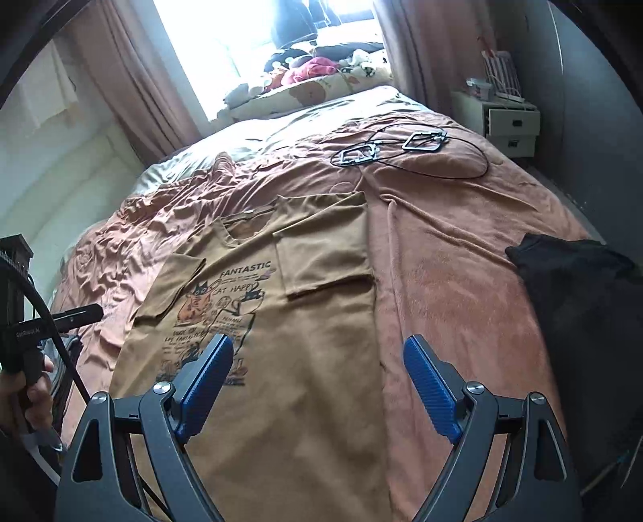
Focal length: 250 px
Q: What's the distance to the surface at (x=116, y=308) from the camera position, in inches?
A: 19.4
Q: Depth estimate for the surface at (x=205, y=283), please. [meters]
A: 0.425
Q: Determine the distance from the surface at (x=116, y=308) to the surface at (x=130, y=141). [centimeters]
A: 144.4
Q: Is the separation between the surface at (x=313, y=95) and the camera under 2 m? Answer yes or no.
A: Yes.
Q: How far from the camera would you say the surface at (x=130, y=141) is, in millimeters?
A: 1212
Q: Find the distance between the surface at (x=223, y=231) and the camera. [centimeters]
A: 50.6
